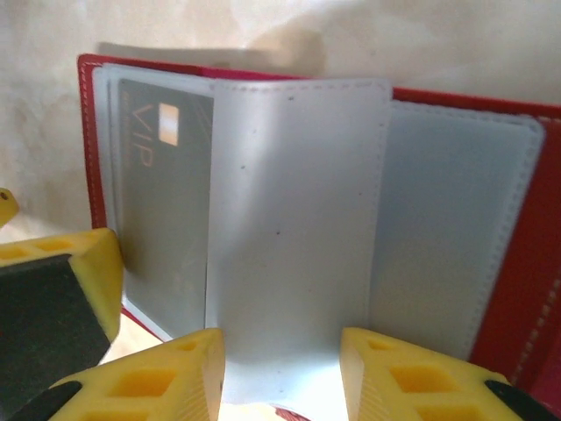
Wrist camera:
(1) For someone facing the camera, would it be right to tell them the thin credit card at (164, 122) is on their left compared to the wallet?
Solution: no
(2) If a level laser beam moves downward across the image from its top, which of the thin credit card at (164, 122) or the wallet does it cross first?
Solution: the thin credit card
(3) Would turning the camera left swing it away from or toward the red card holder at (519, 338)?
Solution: away from
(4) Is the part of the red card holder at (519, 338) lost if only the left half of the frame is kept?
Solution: yes
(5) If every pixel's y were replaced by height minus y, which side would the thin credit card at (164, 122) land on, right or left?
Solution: left
